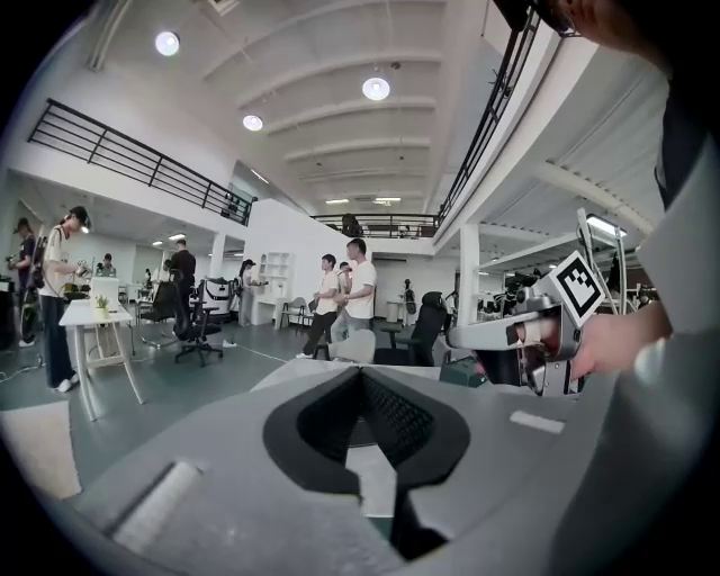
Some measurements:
Give me the range from the camera to the spot at (273, 150). In metres, please.

From where the picture was taken, the spot at (273, 150) is about 5.17 metres away.

In this picture, how far from the camera is the spot at (448, 207)? In metres, please.

The estimated depth of the spot at (448, 207) from the camera is 4.20 metres.

Estimate the camera's range to the spot at (232, 151). In metres, please.

The spot at (232, 151) is at a depth of 3.67 metres.

